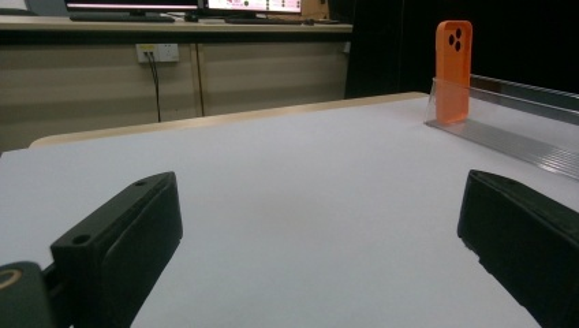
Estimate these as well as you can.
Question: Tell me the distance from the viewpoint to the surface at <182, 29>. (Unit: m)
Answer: About 1.280 m

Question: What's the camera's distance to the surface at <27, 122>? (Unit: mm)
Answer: About 1176 mm

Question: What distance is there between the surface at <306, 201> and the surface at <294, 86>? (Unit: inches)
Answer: About 61.4 in

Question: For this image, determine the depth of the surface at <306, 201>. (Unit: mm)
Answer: About 277 mm

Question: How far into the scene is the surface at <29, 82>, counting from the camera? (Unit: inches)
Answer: About 44.4 in

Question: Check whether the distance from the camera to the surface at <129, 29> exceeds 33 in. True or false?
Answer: True

